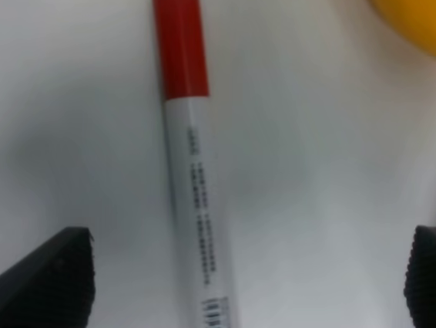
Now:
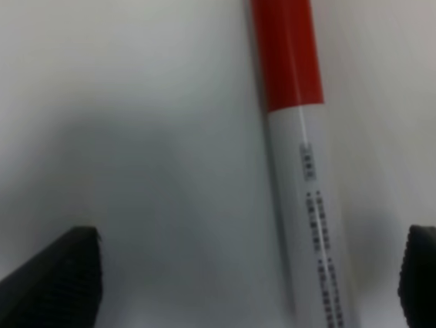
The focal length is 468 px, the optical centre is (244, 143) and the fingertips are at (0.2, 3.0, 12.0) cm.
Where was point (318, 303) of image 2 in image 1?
[196, 247]
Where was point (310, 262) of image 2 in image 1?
[191, 217]
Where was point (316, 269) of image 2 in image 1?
[195, 222]
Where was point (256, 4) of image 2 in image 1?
[158, 15]
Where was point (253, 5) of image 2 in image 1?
[156, 16]
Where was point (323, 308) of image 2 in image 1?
[199, 251]
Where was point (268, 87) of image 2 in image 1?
[166, 81]
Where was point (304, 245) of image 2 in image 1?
[187, 204]
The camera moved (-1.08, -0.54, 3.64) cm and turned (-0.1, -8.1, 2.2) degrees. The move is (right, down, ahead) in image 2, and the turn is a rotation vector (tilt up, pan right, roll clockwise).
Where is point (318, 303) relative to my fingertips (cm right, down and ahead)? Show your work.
Match in image 1: (196, 247)
Lens distortion: small
Without the rotation = (196, 247) rotated by (0.1, 8.1, -2.2) degrees = (266, 246)
Parallax in y = 246 − 303 = -57 px
Pixels from centre = 246 − 143 = 103 px
Depth = (focal length × move down − pixels from centre × move ahead) / parallax = (468 × (-0.54) − 103 × 3.64) / (-57) = (-252.72 − 374.92) / (-57) = -627.64 / (-57) = 11.0 cm
Right of the camera = (x − centre x) × depth / focal length = (318 − 244) × 11.0 / 468 = 1.7 cm
Down from the camera = (y − centre y) × depth / focal length = (303 − 143) × 11.0 / 468 = 3.8 cm
From the fingertips = (right, down, depth) − fingertips = (1.7, 3.8, 11.0) − (0.2, 3.0, 12.0) = (1.5, 0.8, -1.0) cm
Is that point where the fingertips would close? yes
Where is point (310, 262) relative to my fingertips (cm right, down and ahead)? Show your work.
Match in image 1: (191, 217)
Lens distortion: small
Without the rotation = (191, 217) rotated by (0.1, 8.1, -2.2) degrees = (260, 216)
Parallax in x = 260 − 310 = -50 px
Pixels from centre = 260 − 244 = 16 px
Depth = (focal length × move right − pixels from centre × move ahead) / parallax = (468 × (-1.08) − 16 × 3.64) / (-50) = (-505.44 − 58.24) / (-50) = -563.68 / (-50) = 11.3 cm
Right of the camera = (x − centre x) × depth / focal length = (310 − 244) × 11.3 / 468 = 1.6 cm
Down from the camera = (y − centre y) × depth / focal length = (262 − 143) × 11.3 / 468 = 2.9 cm
From the fingertips = (right, down, depth) − fingertips = (1.6, 2.9, 11.3) − (0.2, 3.0, 12.0) = (1.4, -0.1, -0.7) cm
Is that point where the fingertips would close? yes
